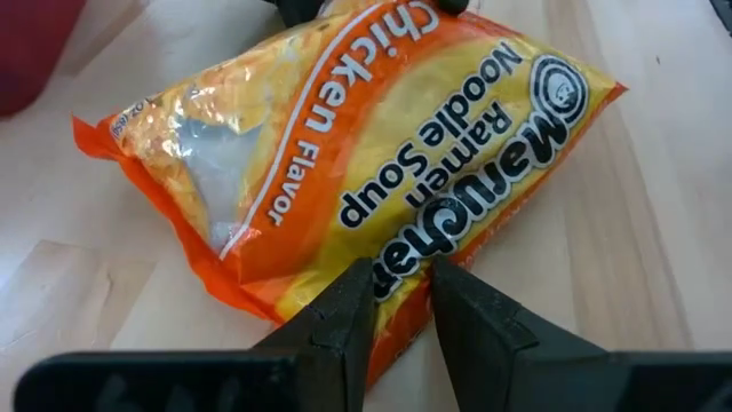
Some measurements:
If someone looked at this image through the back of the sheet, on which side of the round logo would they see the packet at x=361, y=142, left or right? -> right
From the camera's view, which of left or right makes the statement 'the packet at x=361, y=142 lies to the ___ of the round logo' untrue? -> right
